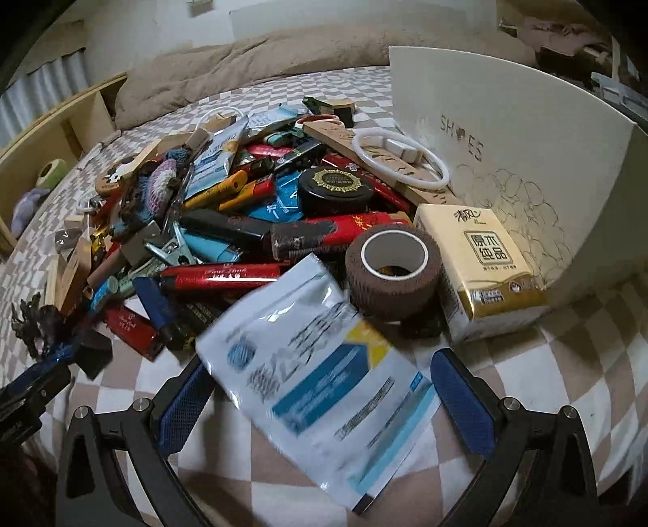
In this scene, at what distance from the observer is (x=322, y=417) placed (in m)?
0.085

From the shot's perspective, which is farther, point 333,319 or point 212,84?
point 212,84

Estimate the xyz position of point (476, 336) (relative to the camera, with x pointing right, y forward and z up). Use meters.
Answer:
(0.067, 0.096, -0.026)

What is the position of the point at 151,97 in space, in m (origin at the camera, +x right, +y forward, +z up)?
(-0.691, 0.601, 0.717)

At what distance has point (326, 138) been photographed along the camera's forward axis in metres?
0.189

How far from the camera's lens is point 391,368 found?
0.095 metres

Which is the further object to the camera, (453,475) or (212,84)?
(212,84)

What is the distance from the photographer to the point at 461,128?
0.440ft

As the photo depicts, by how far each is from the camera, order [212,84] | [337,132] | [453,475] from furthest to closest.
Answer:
1. [212,84]
2. [337,132]
3. [453,475]

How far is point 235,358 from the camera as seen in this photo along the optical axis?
91 mm

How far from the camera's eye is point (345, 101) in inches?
13.07

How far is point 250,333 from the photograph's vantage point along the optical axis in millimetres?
96

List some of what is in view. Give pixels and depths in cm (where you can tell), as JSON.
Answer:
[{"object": "white shoe box", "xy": [506, 134], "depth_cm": 9.2}, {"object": "brown tape roll", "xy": [392, 272]}, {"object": "tissue pack", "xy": [481, 260], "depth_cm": 9.9}]

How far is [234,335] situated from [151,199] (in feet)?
0.531

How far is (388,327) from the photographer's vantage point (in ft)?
0.385

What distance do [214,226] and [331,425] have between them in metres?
0.138

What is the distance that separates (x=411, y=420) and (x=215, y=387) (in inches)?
3.63

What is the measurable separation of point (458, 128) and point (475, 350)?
0.150m
